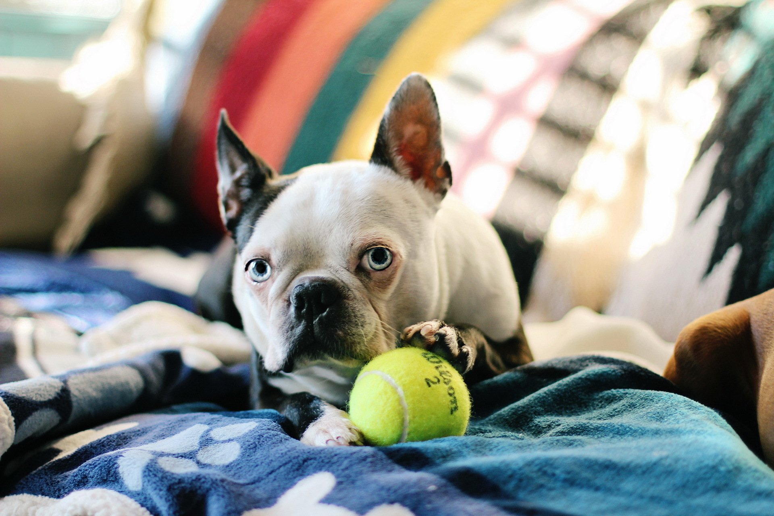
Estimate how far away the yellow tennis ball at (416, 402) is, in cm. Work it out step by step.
Edges: (348, 400), (471, 400)
Real span ~ 6.5 cm
Span in pixels = 471 - 348 = 123 px
Focal length ~ 1100 px
Depth = focal length * real span / span in pixels = 1100 * 6.5 / 123 = 58.1 cm
